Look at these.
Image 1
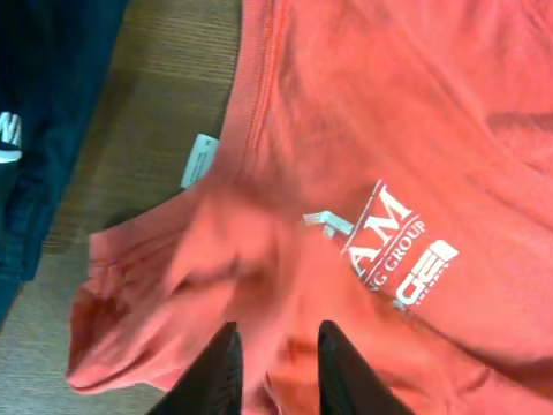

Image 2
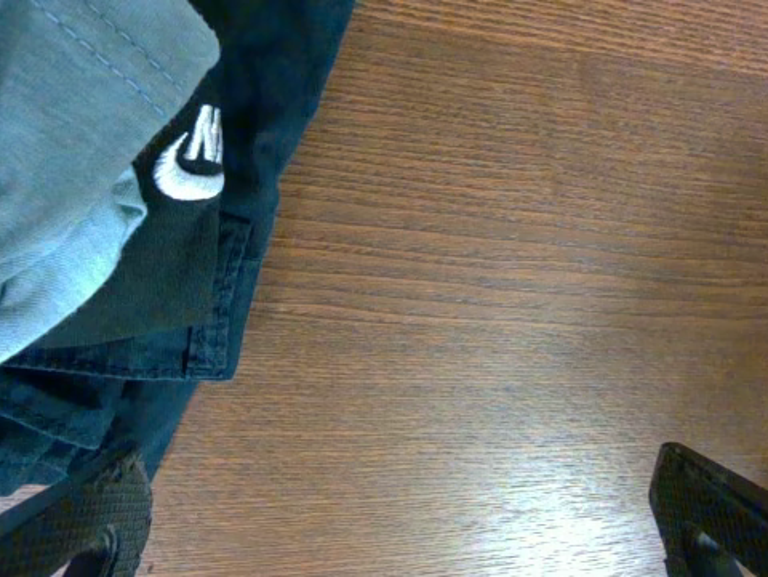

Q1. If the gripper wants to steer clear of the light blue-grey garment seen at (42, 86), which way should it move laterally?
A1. right

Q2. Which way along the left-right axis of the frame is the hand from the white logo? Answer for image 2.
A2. right

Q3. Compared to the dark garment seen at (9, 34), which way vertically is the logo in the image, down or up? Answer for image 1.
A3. down

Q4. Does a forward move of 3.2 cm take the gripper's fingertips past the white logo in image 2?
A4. no

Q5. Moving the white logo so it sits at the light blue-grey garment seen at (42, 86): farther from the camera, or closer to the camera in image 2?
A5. closer

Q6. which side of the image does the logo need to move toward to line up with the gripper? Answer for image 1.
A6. right

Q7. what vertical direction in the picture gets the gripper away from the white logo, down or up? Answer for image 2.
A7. down

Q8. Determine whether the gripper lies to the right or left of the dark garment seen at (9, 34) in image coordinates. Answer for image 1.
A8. right

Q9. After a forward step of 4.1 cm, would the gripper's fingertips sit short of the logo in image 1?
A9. yes

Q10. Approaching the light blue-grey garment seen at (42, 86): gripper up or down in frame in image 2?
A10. up

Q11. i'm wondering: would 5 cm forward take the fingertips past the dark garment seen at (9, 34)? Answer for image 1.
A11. no

